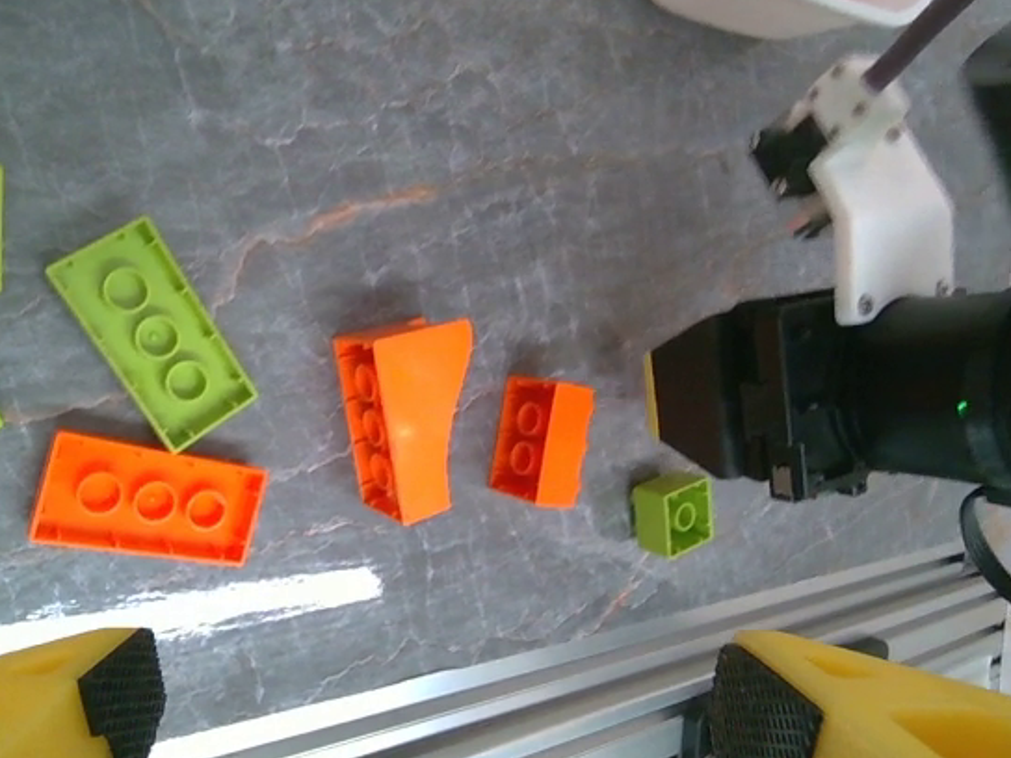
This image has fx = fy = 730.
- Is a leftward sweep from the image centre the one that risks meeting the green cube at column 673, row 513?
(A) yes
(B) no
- (B) no
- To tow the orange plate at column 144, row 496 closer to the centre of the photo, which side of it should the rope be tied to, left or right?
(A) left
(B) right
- (B) right
